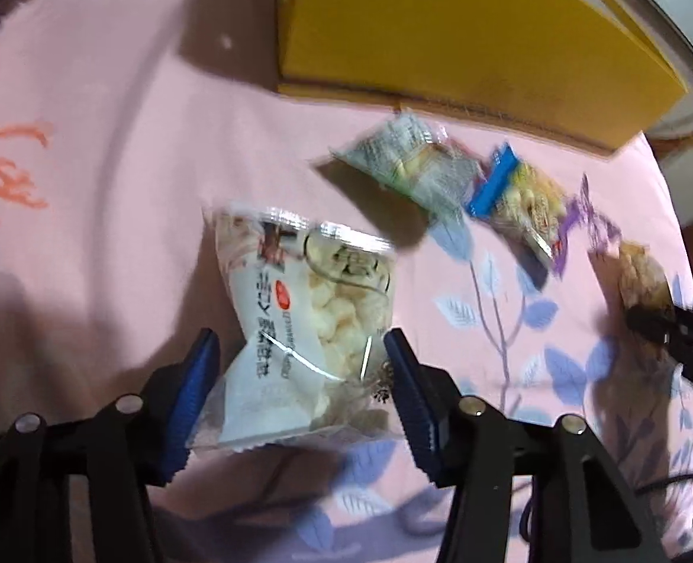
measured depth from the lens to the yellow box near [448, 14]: 13.6 cm
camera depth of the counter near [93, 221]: 13.3 cm
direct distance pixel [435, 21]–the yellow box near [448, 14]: 0.8 cm
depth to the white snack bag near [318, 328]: 11.5 cm
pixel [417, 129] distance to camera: 18.5 cm
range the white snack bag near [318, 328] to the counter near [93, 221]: 11.3 cm
